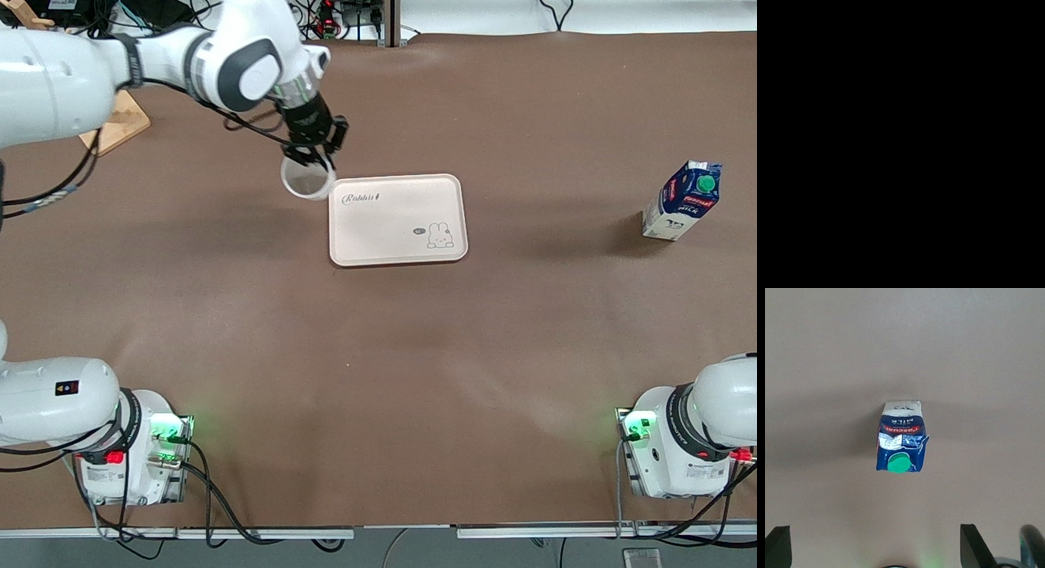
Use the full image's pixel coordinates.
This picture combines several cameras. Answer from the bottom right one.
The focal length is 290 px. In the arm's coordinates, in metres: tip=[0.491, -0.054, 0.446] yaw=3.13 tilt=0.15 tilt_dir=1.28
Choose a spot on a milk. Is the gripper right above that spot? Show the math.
Milk: at (901, 444)
Spot straight below the gripper: (896, 397)
Offset right in the picture ≈ 0.013 m
Offset up in the picture ≈ -0.035 m
Picture right, in the arm's axes = (cos(yaw), sin(yaw)) = (cos(3.13), sin(3.13)) = (-1.000, 0.012)
Picture up, in the arm's axes = (-sin(yaw), cos(yaw)) = (-0.012, -1.000)
Move = offset right × picture right + offset up × picture up = 0.013 × (-1.000, 0.012) + (-0.035) × (-0.012, -1.000) = (-0.013, 0.035) m
Target = tip + move = (0.491, -0.054) + (-0.013, 0.035) = (0.478, -0.019) m
Length of the move = √((-0.013)² + 0.035²) = 0.037 m
Lined up (within 0.02 m)? 0.037 ≥ 0.02, so no
